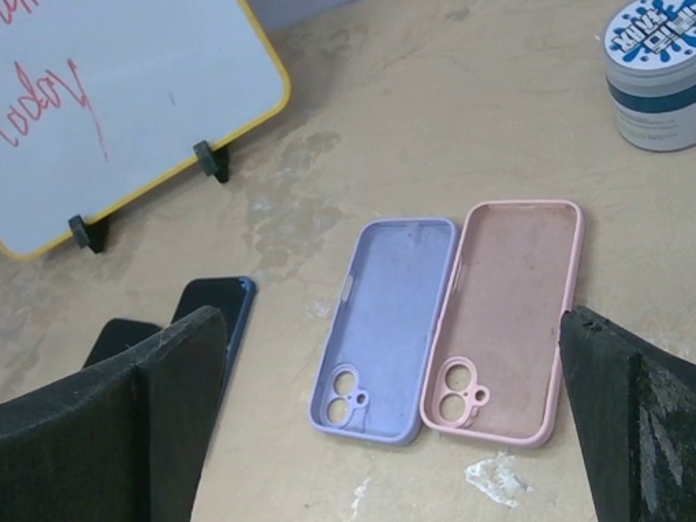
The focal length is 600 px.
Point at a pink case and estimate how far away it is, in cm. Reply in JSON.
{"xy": [491, 391], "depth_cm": 33.6}
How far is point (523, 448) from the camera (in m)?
0.314
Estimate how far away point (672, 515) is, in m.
0.090
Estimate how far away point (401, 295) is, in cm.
39.2
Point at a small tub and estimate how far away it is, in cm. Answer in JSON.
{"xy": [667, 29], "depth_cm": 31.8}
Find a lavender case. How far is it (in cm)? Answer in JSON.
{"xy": [369, 377], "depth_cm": 37.2}
